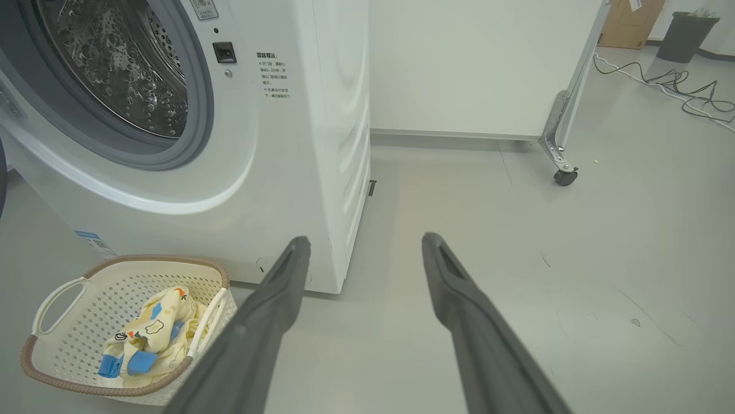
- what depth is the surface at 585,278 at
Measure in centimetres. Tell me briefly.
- From where the picture was taken, the surface at 585,278 is about 61.1 cm away.
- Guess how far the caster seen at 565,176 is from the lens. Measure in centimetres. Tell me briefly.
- The z-distance from the camera to the caster seen at 565,176 is 83.7 cm.
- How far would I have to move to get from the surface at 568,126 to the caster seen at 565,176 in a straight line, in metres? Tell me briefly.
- The estimated distance from the caster seen at 565,176 to the surface at 568,126 is 0.213 m.
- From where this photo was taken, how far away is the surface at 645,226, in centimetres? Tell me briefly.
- Seen from the camera, the surface at 645,226 lies at a depth of 72.1 cm.
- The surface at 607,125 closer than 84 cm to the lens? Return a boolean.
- False
